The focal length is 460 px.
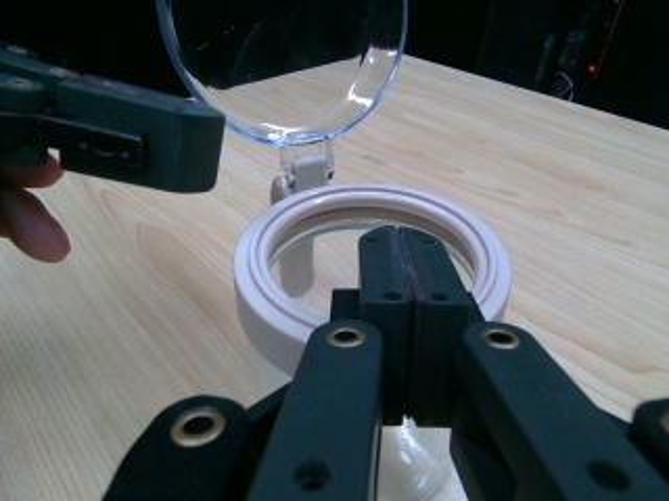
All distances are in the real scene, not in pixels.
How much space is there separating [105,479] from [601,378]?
21.2 cm

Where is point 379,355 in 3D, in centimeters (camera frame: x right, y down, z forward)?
(0.7, 1.6, 6.8)

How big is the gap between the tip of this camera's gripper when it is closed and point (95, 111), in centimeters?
8.7

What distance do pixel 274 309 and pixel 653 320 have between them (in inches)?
8.84

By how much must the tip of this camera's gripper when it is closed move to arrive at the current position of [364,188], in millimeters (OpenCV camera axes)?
(-4, -28, 48)

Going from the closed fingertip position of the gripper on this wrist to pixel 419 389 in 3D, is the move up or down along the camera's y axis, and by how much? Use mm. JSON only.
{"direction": "down", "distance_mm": 18}

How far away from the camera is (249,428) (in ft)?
0.19

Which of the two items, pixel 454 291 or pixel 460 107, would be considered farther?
pixel 460 107

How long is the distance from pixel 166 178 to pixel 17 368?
150mm

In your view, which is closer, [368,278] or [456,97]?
[368,278]

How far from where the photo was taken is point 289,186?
16.5 cm

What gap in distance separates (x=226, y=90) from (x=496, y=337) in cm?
11.4

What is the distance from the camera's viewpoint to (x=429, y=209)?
0.494ft

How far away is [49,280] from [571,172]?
380 mm

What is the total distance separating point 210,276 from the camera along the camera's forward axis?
0.865ft

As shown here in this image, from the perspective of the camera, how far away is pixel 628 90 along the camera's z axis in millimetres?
1472

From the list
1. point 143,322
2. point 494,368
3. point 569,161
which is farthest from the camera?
point 569,161

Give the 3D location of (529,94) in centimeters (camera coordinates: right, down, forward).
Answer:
(22.8, -18.2, 51.7)

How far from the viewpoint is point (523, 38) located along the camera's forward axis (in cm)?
136.6

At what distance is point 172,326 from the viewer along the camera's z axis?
233mm

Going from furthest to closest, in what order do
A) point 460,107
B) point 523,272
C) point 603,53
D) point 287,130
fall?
point 603,53
point 460,107
point 523,272
point 287,130

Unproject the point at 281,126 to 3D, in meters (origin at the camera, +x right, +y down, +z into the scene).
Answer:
(-0.017, -0.041, 0.152)

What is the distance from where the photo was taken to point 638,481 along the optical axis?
0.04m

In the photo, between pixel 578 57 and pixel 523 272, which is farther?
pixel 578 57

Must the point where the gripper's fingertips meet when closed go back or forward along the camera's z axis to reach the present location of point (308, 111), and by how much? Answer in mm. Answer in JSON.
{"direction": "forward", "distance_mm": 44}

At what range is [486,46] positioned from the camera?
1.37 meters

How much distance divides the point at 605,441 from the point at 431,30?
153.9 cm
